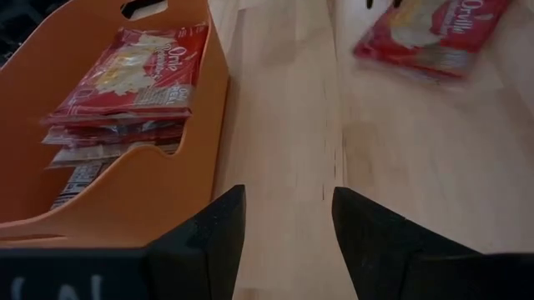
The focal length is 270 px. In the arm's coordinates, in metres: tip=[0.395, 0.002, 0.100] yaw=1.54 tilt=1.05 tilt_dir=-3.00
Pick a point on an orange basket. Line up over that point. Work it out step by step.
Orange basket: pixel (100, 180)
Spot straight below the gripper: (326, 269)
Gap right in the picture ~ -0.092 m
Gap up in the picture ~ 0.017 m
Picture right, in the arm's axes = (cos(yaw), sin(yaw)) = (cos(1.54), sin(1.54)) = (0.031, 1.000)
Picture up, in the arm's axes = (-sin(yaw), cos(yaw)) = (-1.000, 0.031)
Move = gap right * picture right + gap up * picture up = -0.092 * (0.031, 1.000) + 0.017 * (-1.000, 0.031) = (-0.020, -0.091) m
New position = tip + move = (0.395, 0.002) + (-0.020, -0.091) = (0.375, -0.089) m
Distance to move = sqrt((-0.020)**2 + (-0.091)**2) = 0.093 m
Lined up already (within 0.02 m)? 0.093 >= 0.02, so no
